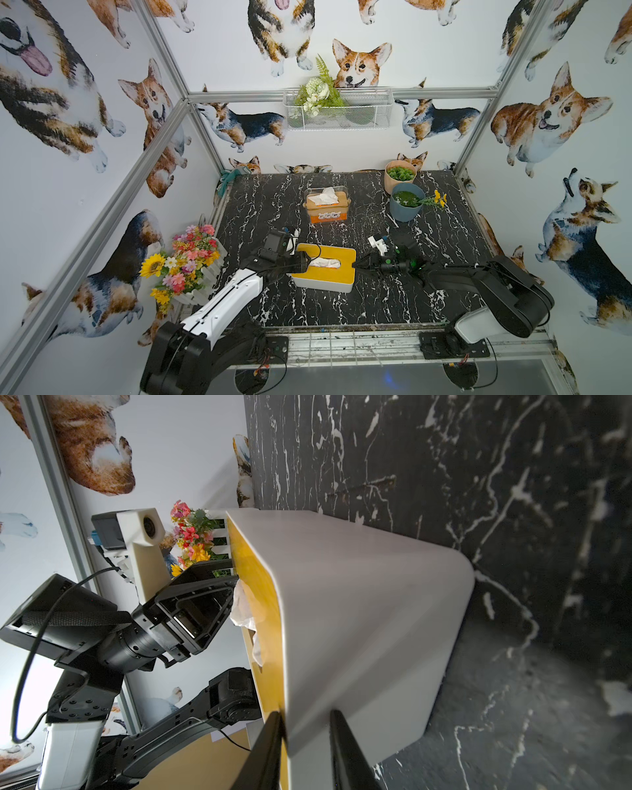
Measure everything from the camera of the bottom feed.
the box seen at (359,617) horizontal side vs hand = right
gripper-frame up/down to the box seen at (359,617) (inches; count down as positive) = -1.8
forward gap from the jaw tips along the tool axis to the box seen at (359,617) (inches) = 0.2
